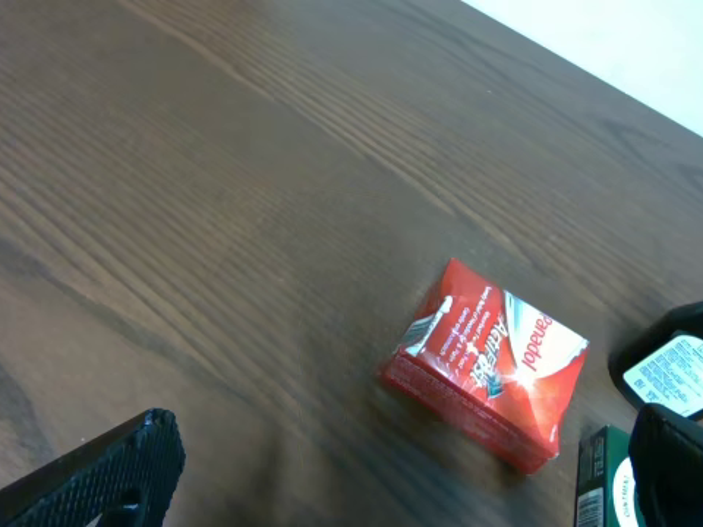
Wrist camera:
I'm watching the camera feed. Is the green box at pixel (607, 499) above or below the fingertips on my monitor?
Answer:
Below.
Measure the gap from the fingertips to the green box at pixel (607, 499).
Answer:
15.9 centimetres.
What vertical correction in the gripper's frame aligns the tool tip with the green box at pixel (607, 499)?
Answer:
10.9 centimetres down.
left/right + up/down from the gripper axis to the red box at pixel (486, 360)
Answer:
4.4 centimetres right / 6.4 centimetres down.
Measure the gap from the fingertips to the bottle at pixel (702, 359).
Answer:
20.2 centimetres.
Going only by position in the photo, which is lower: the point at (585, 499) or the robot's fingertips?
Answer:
The point at (585, 499).
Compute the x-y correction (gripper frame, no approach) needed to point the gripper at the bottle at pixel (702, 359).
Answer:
15.1 centimetres right / 7.0 centimetres down.
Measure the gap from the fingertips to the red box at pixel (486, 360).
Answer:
13.2 centimetres.
